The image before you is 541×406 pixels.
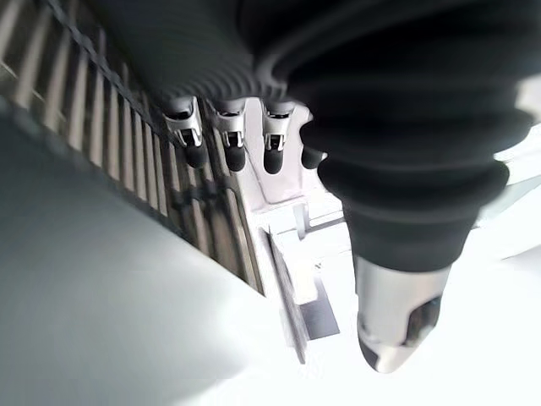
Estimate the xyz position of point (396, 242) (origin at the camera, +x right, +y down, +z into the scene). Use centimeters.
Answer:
(2.7, 0.5, 6.0)

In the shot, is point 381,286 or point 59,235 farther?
point 381,286

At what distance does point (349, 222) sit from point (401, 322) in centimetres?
3.3

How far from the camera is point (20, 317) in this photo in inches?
1.25

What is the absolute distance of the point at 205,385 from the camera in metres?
0.075

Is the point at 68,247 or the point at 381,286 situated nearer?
the point at 68,247

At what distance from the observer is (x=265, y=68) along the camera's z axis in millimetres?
62

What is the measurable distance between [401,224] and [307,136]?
30 millimetres

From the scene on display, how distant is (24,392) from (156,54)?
6.9cm

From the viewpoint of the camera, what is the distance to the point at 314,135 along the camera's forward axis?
0.206 feet

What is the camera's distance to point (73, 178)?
3.7 centimetres

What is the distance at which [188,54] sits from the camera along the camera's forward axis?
0.064m

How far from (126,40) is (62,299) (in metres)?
0.057

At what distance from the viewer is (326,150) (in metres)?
0.062

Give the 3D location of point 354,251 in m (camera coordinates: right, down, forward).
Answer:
(0.021, 0.009, 0.071)

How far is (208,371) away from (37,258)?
6.1cm

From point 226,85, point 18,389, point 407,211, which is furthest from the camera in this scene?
point 226,85

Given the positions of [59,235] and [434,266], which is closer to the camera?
[59,235]

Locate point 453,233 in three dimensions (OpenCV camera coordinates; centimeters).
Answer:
(3.8, 0.3, 5.7)

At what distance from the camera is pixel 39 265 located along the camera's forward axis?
0.034 metres

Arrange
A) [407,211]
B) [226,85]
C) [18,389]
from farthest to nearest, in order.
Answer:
1. [226,85]
2. [407,211]
3. [18,389]

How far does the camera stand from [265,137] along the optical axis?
17.5 cm
